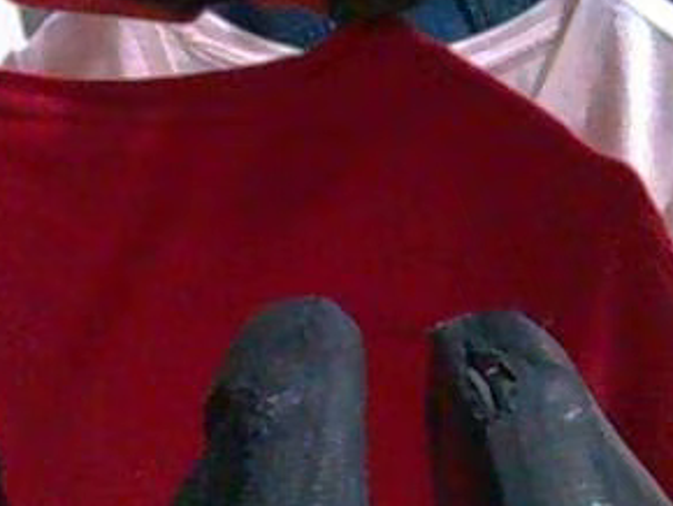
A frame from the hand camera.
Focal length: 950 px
Q1. If I'm looking through this camera, how far away is the spot at pixel x=316, y=121?
a) 52.6 centimetres b) 18.0 centimetres c) 90.0 centimetres d) 30.7 centimetres
A1. d

Q2. the depth at the spot at pixel x=474, y=135?
a) 48.8 centimetres b) 135.3 centimetres c) 81.3 centimetres d) 29.3 centimetres
A2. d

Q3. If I'm looking through this camera, how far away is the spot at pixel x=428, y=230?
a) 8.1 centimetres b) 15.9 centimetres c) 31.1 centimetres d) 60.7 centimetres
A3. c

Q4. depth from camera for the spot at pixel x=356, y=128
a) 30.4 centimetres b) 6.3 centimetres c) 10.7 centimetres d) 18.0 centimetres
A4. a

Q5. Does the spot at pixel x=604, y=279 appear deeper in the image than the spot at pixel x=502, y=321?
a) No b) Yes
A5. b

Q6. Please give distance of the spot at pixel x=502, y=321 from the spot at pixel x=474, y=135.
a) 14.8 centimetres b) 21.5 centimetres
A6. b

